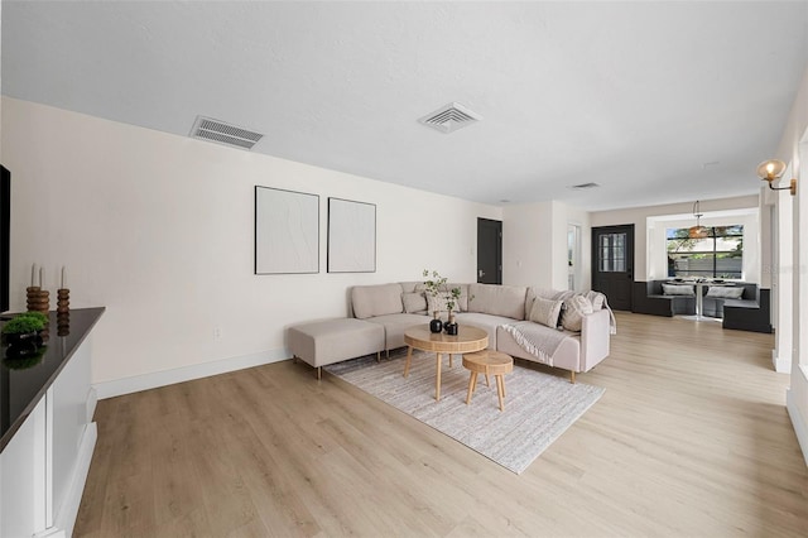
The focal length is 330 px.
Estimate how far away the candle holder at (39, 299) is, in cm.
213.7
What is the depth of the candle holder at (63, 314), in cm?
224.2
